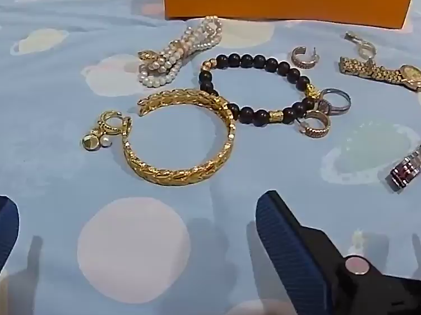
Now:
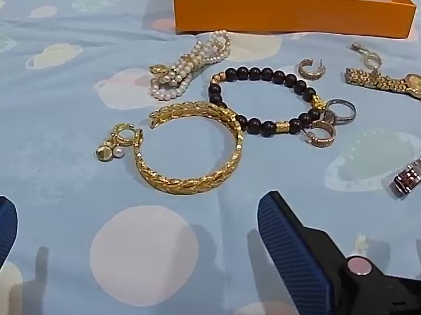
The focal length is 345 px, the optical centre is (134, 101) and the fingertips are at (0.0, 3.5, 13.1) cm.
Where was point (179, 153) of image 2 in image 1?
[169, 142]
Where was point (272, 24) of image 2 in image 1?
[265, 11]
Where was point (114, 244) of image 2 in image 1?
[104, 237]
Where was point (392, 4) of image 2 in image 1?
out of view
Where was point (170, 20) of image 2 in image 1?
[160, 5]
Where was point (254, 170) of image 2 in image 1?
[247, 160]
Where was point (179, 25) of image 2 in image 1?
[168, 10]
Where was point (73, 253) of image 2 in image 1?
[62, 246]
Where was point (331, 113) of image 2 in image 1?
[326, 102]
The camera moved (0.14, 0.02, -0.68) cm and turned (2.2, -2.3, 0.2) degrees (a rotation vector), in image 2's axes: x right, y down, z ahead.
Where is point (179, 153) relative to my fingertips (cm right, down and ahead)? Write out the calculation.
Same point in image 1: (169, 142)
Lens distortion: small
With the camera's turn undone = (169, 142) rotated by (-2.2, 2.3, -0.2) degrees = (183, 156)
Shift in x = 183 - 179 = 4 px, too small to triangulate
Depth ≈ 17.8 cm
Right of the camera = (x - centre x) · depth / focal length = (179 - 134) · 17.8 / 345 = 2.3 cm
Down from the camera = (y - centre y) · depth / focal length = (153 - 101) · 17.8 / 345 = 2.7 cm
From the fingertips = (right, down, depth) - fingertips = (2.3, 2.7, 17.8) - (0.0, 3.5, 13.1) = (2.3, -0.8, 4.7) cm
Between the fingers? no
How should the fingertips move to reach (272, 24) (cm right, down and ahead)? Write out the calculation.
Same point in image 1: (265, 11)
Lens distortion: too large to triangulate
Depth ≈ 24.5 cm
Right of the camera ≈ 10.6 cm
Down from the camera ≈ -5.9 cm
From the fingertips = (right, down, depth) - fingertips = (10.6, -5.9, 24.5) - (0.0, 3.5, 13.1) = (10.6, -9.4, 11.4) cm
Between the fingers? no
